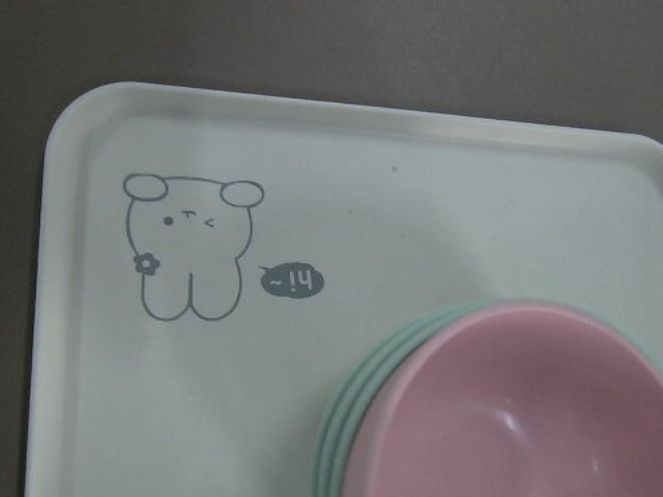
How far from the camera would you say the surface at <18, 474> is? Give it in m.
0.249
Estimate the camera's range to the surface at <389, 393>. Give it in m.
0.205
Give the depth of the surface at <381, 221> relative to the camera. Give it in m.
0.291
